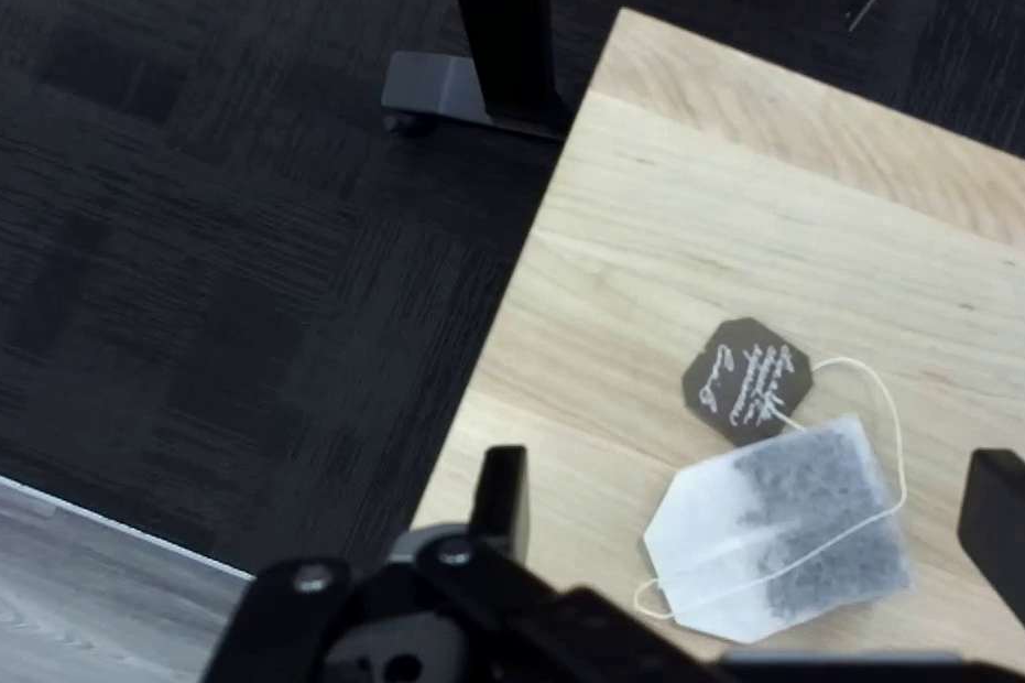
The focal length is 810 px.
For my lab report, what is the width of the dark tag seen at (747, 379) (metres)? 0.027 metres
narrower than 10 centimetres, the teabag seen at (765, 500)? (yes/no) yes
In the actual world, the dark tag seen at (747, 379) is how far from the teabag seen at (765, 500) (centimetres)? 3.0 centimetres
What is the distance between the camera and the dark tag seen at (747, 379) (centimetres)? 20.2 centimetres
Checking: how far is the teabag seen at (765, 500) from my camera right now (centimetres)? 19.6 centimetres
